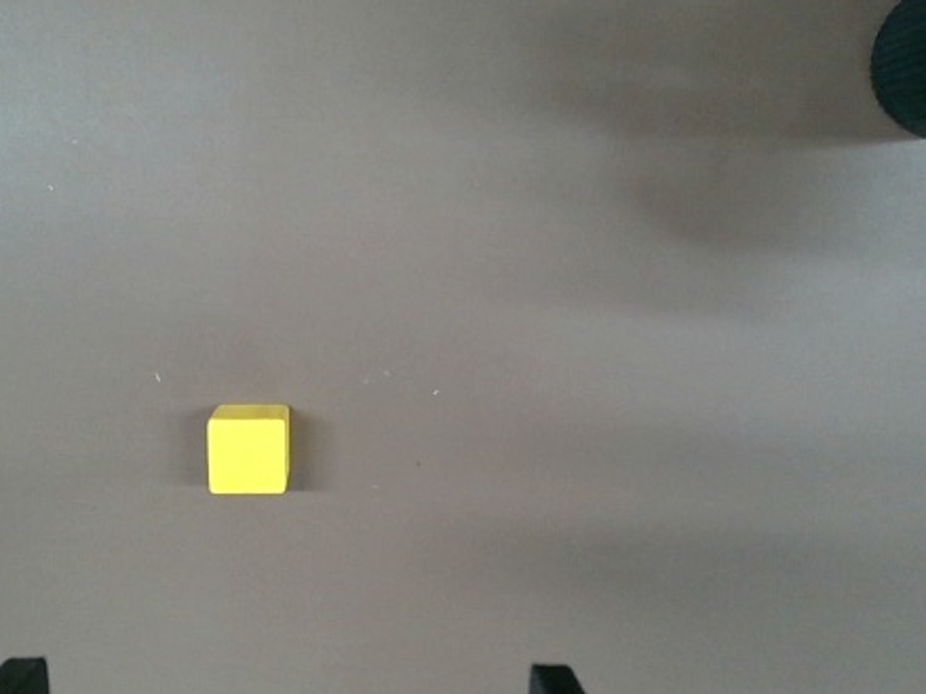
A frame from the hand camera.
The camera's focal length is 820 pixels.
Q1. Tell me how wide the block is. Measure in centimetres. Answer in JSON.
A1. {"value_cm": 5.4}

